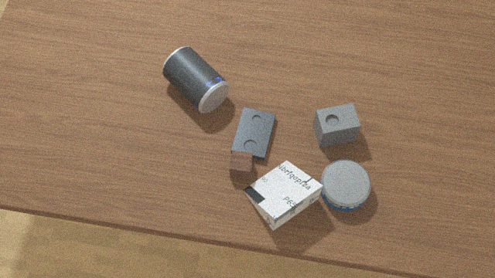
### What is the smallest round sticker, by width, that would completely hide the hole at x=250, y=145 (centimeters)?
2

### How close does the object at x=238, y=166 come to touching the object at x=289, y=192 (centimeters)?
1

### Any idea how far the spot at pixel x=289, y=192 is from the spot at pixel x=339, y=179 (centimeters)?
9

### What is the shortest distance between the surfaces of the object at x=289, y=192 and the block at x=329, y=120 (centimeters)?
6

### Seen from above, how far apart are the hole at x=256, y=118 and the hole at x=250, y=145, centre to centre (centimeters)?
5

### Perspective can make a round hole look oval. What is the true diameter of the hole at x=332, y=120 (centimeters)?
2

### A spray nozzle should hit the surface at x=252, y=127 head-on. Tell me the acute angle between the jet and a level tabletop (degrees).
90

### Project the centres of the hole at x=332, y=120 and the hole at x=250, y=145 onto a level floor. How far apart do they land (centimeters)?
14

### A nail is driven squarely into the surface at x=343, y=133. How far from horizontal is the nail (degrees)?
0

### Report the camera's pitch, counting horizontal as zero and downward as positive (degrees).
65

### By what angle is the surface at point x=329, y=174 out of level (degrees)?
2

